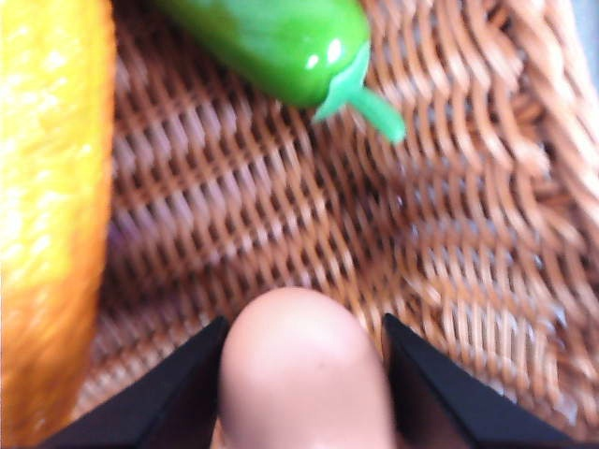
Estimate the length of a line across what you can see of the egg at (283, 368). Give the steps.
Real size ≈ 4.0 cm
Edge pixels: (221, 368), (384, 368)
Size in the image = 384 - 221 = 163 px
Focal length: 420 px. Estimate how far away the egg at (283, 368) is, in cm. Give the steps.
Depth = focal length × real size / size in the image = 420 × 4.0 / 163 = 10.3 cm
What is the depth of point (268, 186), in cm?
13.4
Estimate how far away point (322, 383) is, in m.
0.10
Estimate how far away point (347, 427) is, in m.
0.09
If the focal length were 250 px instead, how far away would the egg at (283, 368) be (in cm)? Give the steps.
Depth = focal length × real size / size in the image = 250 × 4.0 / 163 = 6.1 cm
